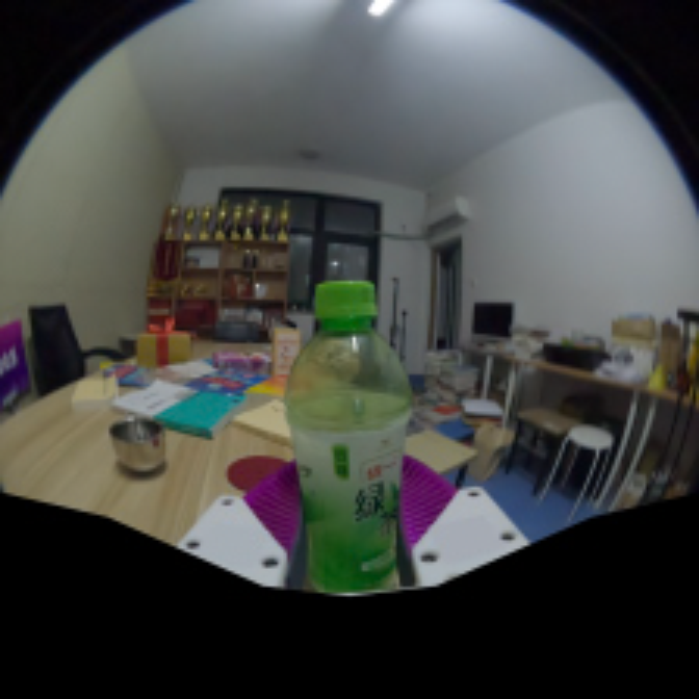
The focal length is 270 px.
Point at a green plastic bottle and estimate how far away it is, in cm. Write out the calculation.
Position in the image: (351, 454)
Edge pixels: (291, 436), (404, 436)
Span in pixels = 404 − 291 = 113 px
True span ≈ 4.2 cm
Distance from the camera = focal length × true span / span in pixels = 270 × 4.2 / 113 = 10.0 cm
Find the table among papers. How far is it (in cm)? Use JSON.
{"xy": [201, 463], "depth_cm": 30.0}
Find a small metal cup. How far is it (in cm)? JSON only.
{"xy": [138, 447], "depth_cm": 23.4}
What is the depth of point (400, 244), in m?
3.612
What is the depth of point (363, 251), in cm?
348.7
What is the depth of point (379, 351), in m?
0.100
